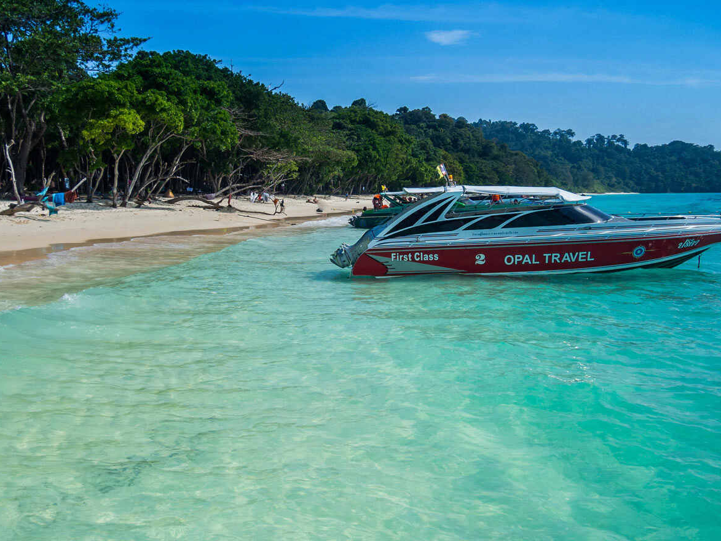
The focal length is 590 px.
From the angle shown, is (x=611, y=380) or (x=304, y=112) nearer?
(x=611, y=380)

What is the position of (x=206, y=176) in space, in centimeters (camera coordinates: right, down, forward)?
(-1239, -757, 4829)

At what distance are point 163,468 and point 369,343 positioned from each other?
394 cm

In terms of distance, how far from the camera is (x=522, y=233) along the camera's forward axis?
41.1ft

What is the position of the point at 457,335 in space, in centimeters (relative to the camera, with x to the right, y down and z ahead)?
(141, 94, 856)

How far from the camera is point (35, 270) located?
13757mm

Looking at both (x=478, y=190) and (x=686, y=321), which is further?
(x=478, y=190)

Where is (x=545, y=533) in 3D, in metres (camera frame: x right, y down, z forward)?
(1.22, 1.74, 3.89)

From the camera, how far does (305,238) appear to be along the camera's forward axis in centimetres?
2575

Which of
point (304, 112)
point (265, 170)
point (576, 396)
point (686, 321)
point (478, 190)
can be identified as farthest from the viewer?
point (304, 112)

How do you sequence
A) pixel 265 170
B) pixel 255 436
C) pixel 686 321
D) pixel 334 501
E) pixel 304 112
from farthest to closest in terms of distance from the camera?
pixel 304 112 > pixel 265 170 > pixel 686 321 > pixel 255 436 > pixel 334 501

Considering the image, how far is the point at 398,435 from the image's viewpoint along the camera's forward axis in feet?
17.3

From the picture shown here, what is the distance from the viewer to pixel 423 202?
12435mm

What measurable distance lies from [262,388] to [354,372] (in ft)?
3.76

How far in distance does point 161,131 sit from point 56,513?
29591mm

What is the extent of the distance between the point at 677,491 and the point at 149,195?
34783mm

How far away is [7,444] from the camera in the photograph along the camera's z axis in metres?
4.89

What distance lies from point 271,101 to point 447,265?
37.3 m

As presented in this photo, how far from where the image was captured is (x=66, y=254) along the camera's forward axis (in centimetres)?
1718

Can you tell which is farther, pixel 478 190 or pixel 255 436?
pixel 478 190

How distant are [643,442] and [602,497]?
110 centimetres

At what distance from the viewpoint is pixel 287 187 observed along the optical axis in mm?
65075

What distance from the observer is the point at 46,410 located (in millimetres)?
5589
